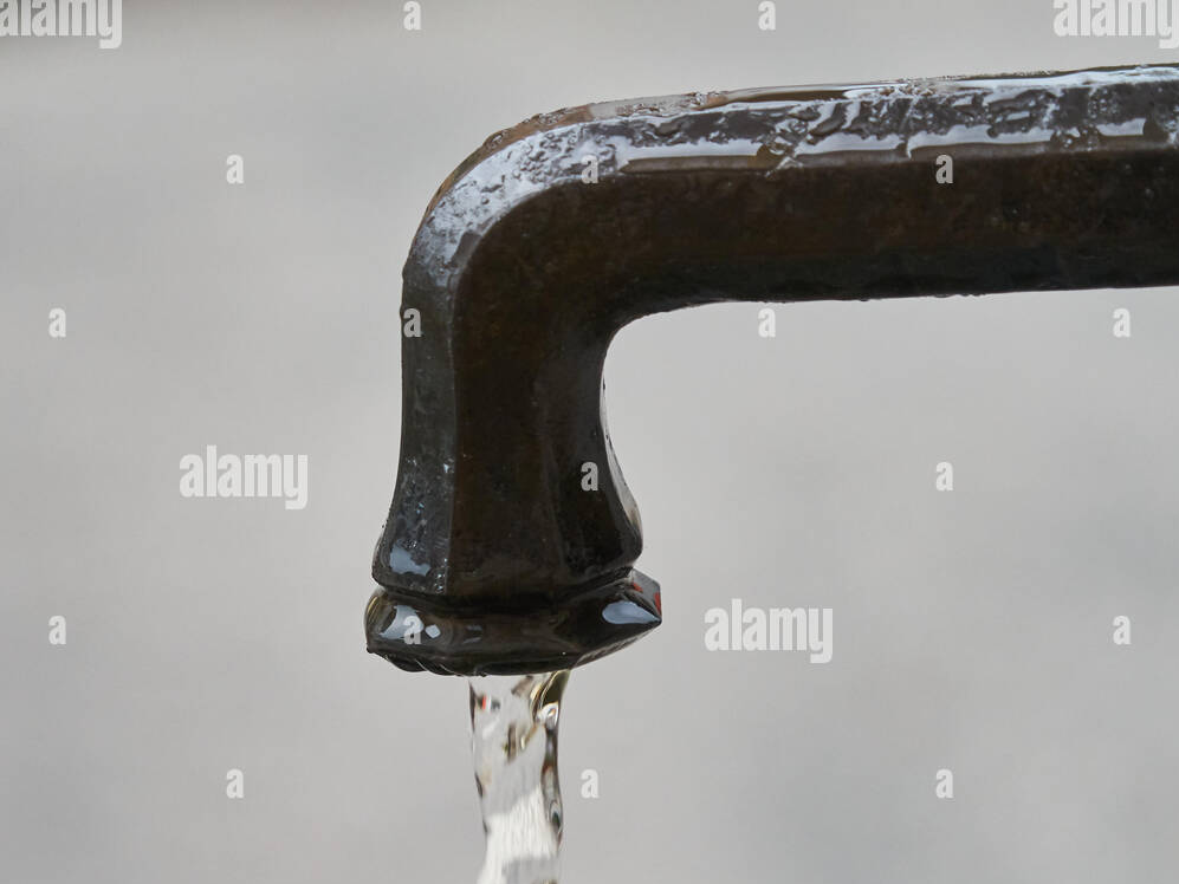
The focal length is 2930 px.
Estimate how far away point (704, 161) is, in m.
0.30
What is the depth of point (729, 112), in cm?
29.9
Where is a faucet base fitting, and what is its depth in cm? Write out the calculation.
Position in the image: (512, 631)
Endpoints: (368, 644), (660, 616)
Size in pixels = √((660 - 368)² + (644 - 616)²) = 293 px
Physical size ≈ 3.2 cm
Depth = focal length · physical size / size in pixels = 2930 · 3.2 / 293 = 32.0 cm
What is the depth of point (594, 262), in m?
0.30
